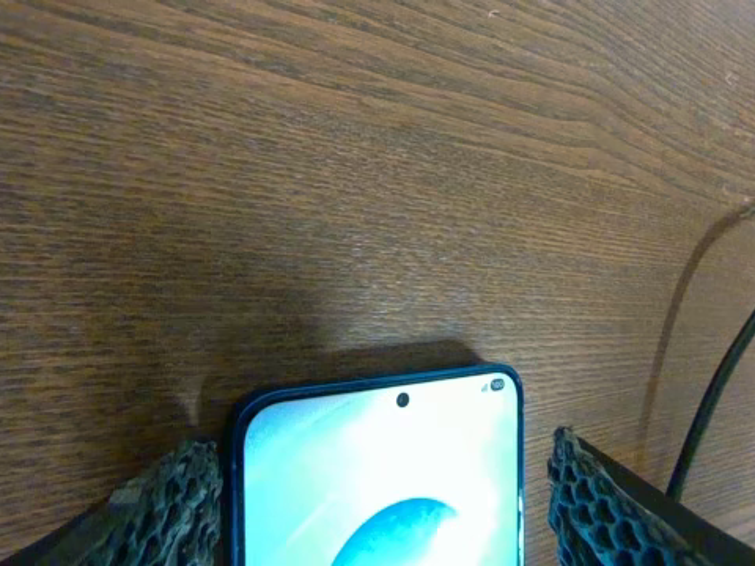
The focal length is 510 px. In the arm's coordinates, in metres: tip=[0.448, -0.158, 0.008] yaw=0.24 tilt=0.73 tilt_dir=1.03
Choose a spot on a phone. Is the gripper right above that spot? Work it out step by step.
Phone: at (375, 477)
Going straight down, the gripper lands at: (343, 444)
Error right in the image ≈ 0.008 m
Error up in the image ≈ -0.009 m
Image right, in the arm's axes = (cos(yaw), sin(yaw)) = (cos(0.24), sin(0.24)) = (0.971, 0.238)
Image up, in the arm's axes = (-sin(yaw), cos(yaw)) = (-0.238, 0.971)
Move = error right × image right + error up × image up = 0.008 × (0.971, 0.238) + (-0.009) × (-0.238, 0.971) = (0.010, -0.007) m
Goal = tip + move = (0.448, -0.158) + (0.010, -0.007) = (0.458, -0.165) m
Distance to move = √(0.010² + (-0.007)²) = 0.012 m
Lined up (within 0.02 m)? 0.012 < 0.02, so yes
